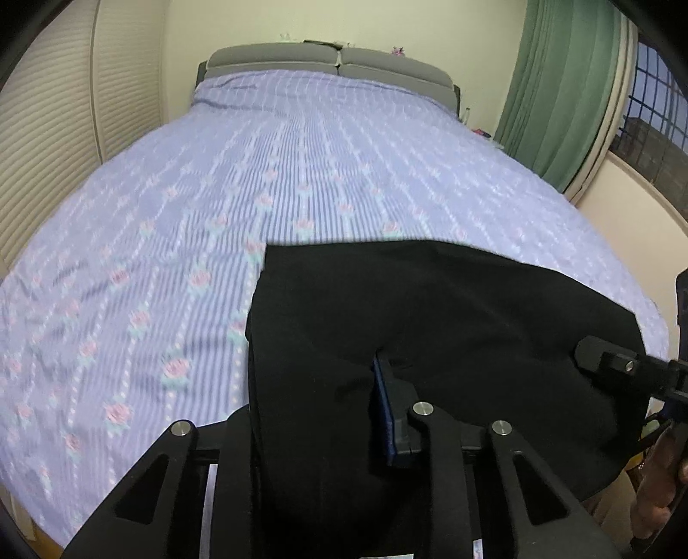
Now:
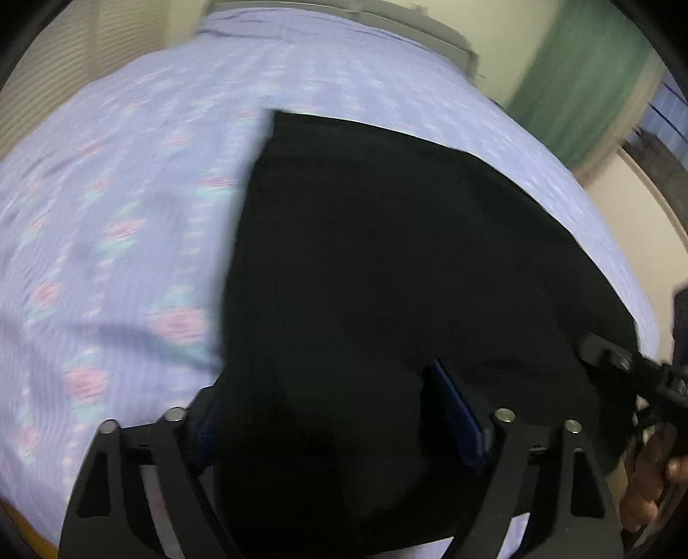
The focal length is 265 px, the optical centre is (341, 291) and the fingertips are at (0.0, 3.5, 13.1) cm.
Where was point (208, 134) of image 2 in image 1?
[224, 273]
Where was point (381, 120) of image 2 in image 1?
[371, 224]
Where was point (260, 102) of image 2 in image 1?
[263, 223]
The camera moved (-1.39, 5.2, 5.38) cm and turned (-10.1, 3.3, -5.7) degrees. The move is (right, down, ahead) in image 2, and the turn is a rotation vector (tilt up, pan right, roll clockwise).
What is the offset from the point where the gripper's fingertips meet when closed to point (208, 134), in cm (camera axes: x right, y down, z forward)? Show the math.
In image 1: (224, 273)
Lens distortion: too large to triangulate
Depth by eye ≈ 15.6 cm
Right of the camera ≈ -10.1 cm
Down from the camera ≈ -11.9 cm
Offset = (right, down, depth) - fingertips = (-10.1, -11.9, 15.6) - (0.0, 3.5, 13.1) = (-10.1, -15.4, 2.5) cm
Between the fingers? no
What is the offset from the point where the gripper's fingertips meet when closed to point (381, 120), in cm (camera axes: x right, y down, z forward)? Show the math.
In image 1: (371, 224)
Lens distortion: too large to triangulate
Depth by eye ≈ 23.2 cm
Right of the camera ≈ 4.2 cm
Down from the camera ≈ -17.8 cm
Offset = (right, down, depth) - fingertips = (4.2, -17.8, 23.2) - (0.0, 3.5, 13.1) = (4.2, -21.3, 10.1) cm
Between the fingers? no
